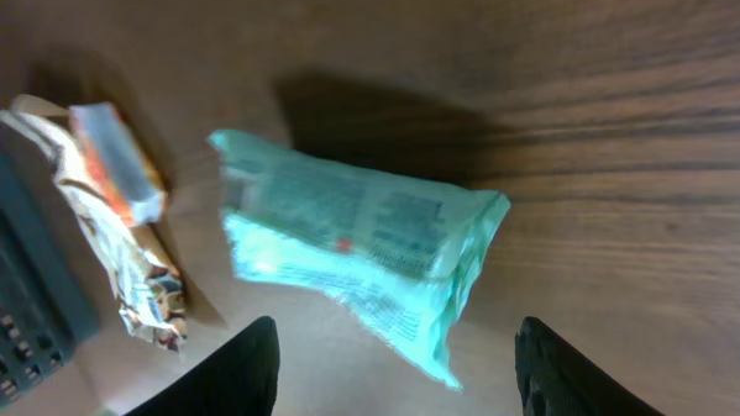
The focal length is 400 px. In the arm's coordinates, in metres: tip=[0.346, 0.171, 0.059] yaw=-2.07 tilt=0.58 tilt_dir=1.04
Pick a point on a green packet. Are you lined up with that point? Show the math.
Green packet: pixel (368, 236)
Where the gripper would land: (456, 268)
Offset right in the image: about -0.029 m
Offset up in the image: about 0.003 m
Image right, in the arm's axes = (cos(yaw), sin(yaw)) = (cos(-2.07), sin(-2.07)) = (-0.479, -0.878)
Image up, in the arm's axes = (-sin(yaw), cos(yaw)) = (0.878, -0.479)
Move = offset right * image right + offset up * image up = -0.029 * (-0.479, -0.878) + 0.003 * (0.878, -0.479) = (0.017, 0.024) m
Target = tip + move = (0.346, 0.171) + (0.017, 0.024) = (0.363, 0.195) m
Distance to move = sqrt(0.017^2 + 0.024^2) = 0.029 m
Lined up (within 0.02 m)? 0.029 >= 0.02, so no
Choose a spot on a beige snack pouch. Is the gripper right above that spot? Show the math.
Beige snack pouch: pixel (146, 285)
Where the gripper would land: (456, 268)
Offset right in the image: about -0.259 m
Offset up in the image: about -0.122 m
Image right, in the arm's axes = (cos(yaw), sin(yaw)) = (cos(-2.07), sin(-2.07)) = (-0.479, -0.878)
Image up, in the arm's axes = (-sin(yaw), cos(yaw)) = (0.878, -0.479)
Move = offset right * image right + offset up * image up = -0.259 * (-0.479, -0.878) + (-0.122) * (0.878, -0.479) = (0.017, 0.286) m
Target = tip + move = (0.346, 0.171) + (0.017, 0.286) = (0.363, 0.457) m
Distance to move = sqrt(0.017^2 + 0.286^2) = 0.287 m
Lined up (within 0.02 m)? 0.287 >= 0.02, so no
